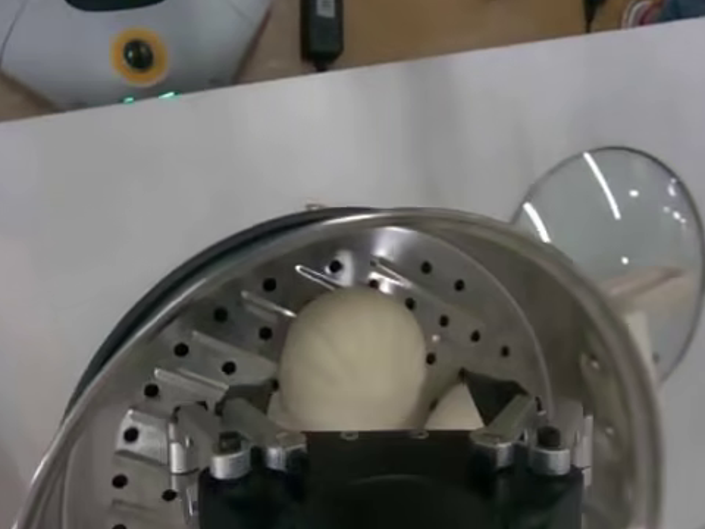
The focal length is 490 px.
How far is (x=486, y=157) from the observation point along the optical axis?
455mm

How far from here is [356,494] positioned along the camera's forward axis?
133mm

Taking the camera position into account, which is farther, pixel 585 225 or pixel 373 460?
pixel 585 225

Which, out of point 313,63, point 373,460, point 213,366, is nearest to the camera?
point 373,460

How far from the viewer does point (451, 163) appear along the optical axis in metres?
0.443

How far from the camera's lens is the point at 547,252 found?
0.210 metres

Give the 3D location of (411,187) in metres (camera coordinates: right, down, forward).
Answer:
(0.052, -0.068, 0.430)

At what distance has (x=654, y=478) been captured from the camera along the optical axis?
24.9 centimetres

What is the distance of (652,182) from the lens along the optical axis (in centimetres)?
52.7

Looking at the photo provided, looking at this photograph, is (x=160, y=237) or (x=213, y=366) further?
(x=160, y=237)

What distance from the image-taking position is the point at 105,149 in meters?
0.345

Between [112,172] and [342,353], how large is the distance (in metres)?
0.239

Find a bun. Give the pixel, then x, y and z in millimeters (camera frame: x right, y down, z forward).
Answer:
[353, 353], at (0, 40, 216)

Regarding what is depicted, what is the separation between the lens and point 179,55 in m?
0.818

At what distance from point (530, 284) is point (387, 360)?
4.25 inches

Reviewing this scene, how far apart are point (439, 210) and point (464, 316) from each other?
113mm

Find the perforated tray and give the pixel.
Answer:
[193, 381]

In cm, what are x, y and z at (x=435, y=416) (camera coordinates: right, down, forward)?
(4.7, 8.6, 27.4)

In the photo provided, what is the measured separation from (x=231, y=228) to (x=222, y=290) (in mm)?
151
